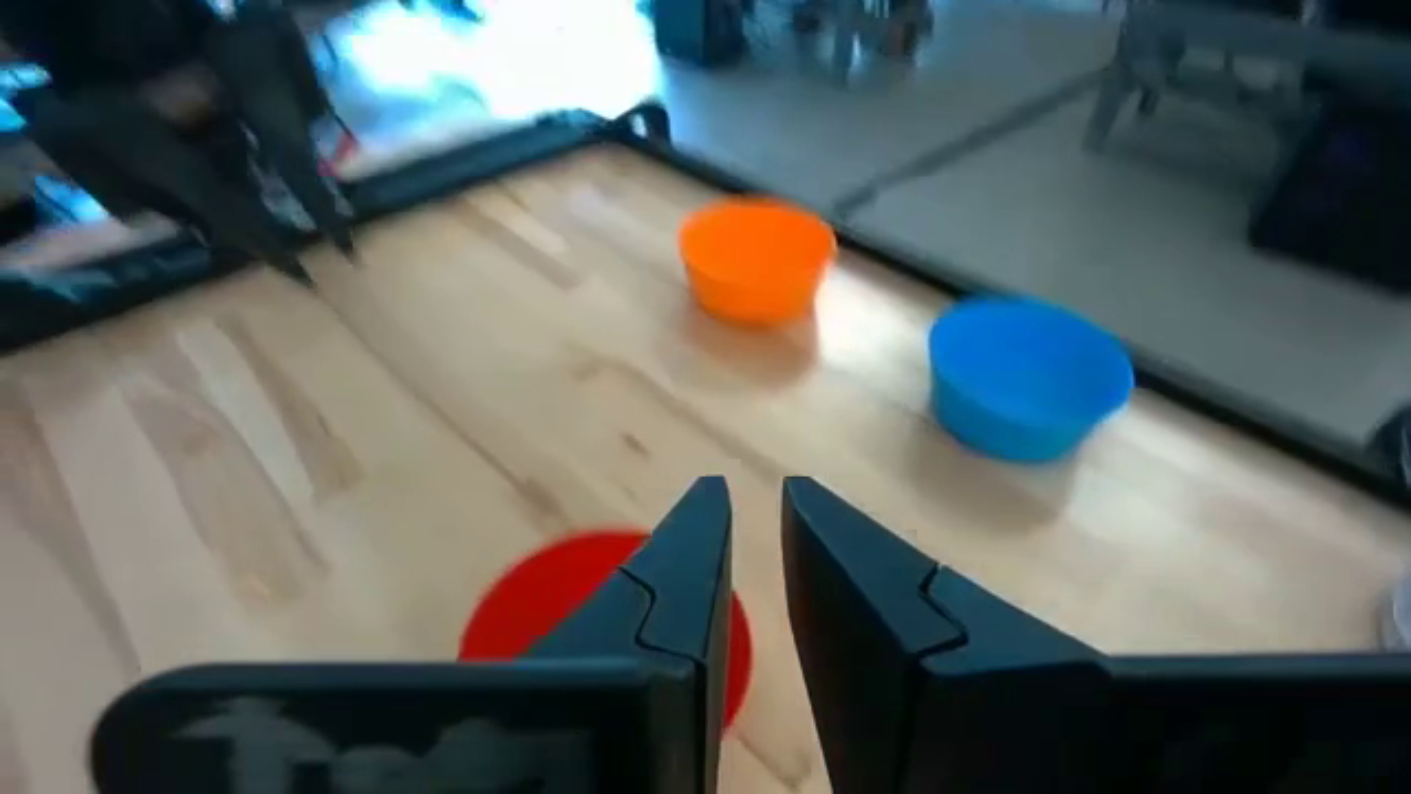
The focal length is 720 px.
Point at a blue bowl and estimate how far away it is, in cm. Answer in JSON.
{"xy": [1030, 367], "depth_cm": 47.7}
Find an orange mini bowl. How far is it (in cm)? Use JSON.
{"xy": [757, 243], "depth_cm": 58.5}
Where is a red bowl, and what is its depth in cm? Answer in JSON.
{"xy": [561, 563], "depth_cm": 32.2}
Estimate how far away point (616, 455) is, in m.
0.43
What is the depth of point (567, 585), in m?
0.32
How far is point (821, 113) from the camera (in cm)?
311.9
